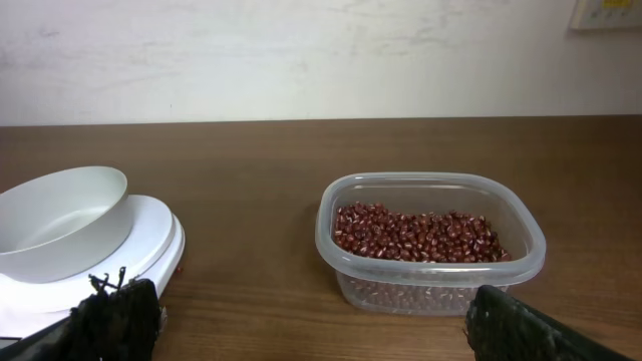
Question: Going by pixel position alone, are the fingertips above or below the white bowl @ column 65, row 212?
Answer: below

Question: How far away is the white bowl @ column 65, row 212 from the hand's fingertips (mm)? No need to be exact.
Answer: 341

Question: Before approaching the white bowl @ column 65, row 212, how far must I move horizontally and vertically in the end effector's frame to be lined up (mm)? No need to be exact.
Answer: 255 to the left; 93 down

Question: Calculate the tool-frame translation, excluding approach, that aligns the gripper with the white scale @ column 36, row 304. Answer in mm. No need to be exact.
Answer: 217 to the left; 119 down

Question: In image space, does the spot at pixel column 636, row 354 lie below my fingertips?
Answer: yes

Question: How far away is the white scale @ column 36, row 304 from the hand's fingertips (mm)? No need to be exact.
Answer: 271

